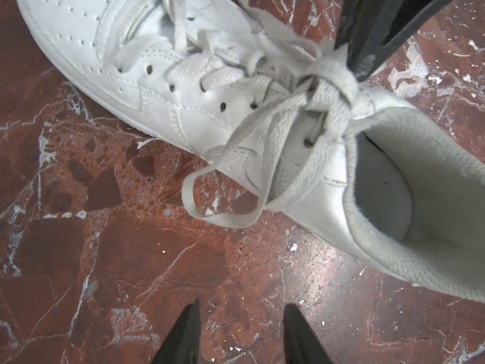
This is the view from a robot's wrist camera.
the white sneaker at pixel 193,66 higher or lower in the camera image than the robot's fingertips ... higher
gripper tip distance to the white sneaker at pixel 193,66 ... 9.9 cm
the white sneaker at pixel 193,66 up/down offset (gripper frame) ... 7.5 cm up
